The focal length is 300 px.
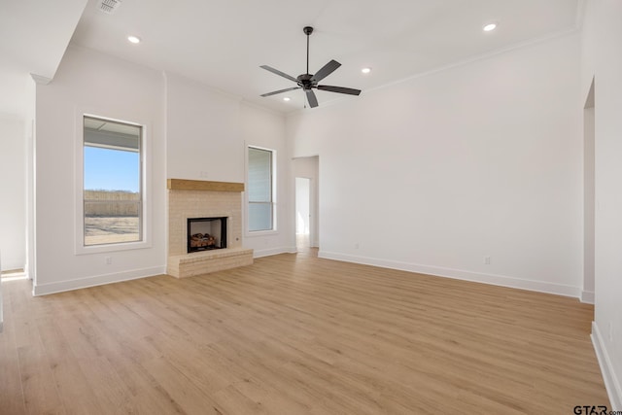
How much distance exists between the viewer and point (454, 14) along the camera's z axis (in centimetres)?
362

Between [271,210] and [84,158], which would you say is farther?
[271,210]

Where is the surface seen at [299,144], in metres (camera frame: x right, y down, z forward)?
(-0.28, -1.58, 7.40)

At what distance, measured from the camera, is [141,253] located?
5.12 metres

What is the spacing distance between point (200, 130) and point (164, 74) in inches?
43.7

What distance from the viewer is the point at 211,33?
4043mm

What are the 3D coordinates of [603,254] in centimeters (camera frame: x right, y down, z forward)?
(231, 37, 234)

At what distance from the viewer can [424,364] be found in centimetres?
229

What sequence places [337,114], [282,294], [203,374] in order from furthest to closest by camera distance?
[337,114] → [282,294] → [203,374]

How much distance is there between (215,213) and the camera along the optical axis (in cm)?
605

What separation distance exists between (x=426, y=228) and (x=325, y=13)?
375 cm

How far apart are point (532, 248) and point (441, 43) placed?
3.25m

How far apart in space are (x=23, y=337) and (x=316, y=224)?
6.74m

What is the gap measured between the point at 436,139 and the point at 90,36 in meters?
5.51

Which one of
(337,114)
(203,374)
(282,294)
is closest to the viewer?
(203,374)

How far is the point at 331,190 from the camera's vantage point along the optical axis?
673 centimetres

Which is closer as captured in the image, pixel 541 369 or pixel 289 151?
pixel 541 369

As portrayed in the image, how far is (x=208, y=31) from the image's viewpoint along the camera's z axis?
4.00m

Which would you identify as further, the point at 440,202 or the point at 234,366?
the point at 440,202

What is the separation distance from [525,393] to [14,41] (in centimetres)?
568

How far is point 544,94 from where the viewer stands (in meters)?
4.12

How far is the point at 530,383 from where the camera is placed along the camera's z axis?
204cm

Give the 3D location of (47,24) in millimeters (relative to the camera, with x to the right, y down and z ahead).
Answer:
(-2616, -1812, 2928)
